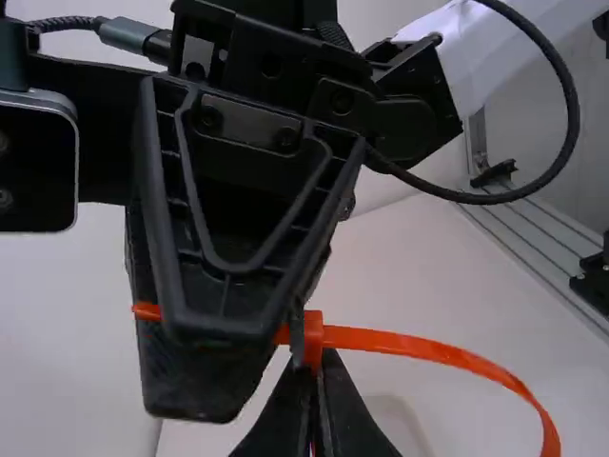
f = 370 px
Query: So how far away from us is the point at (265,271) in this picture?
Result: 6.3 centimeters
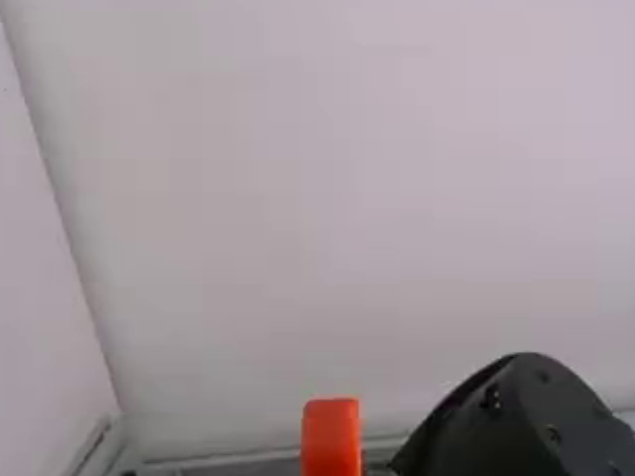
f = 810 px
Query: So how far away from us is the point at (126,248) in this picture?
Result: 99.2 centimeters
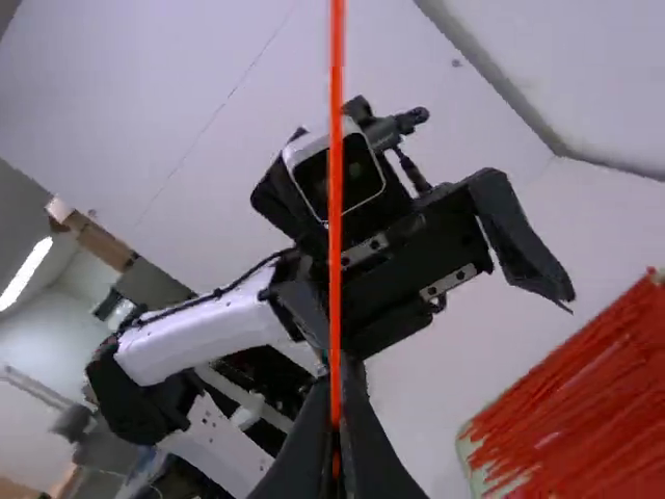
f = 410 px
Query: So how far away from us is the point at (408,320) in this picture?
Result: 24.5 centimeters
